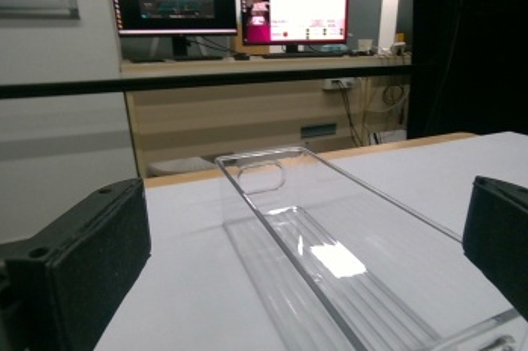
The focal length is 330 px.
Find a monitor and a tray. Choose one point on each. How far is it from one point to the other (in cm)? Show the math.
Monitor: at (292, 17), depth ≈ 180.7 cm
Tray: at (368, 282), depth ≈ 26.3 cm
Offset across the image ≈ 92.9 cm
Depth offset = 180.7 − 26.3 = 154.4 cm
Straight-line distance = √(offset across the image² + depth offset²) = √(92.9² + 154.4²) = 180.2 cm
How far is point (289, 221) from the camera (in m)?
0.356
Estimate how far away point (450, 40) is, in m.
1.396
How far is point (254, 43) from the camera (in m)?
1.837
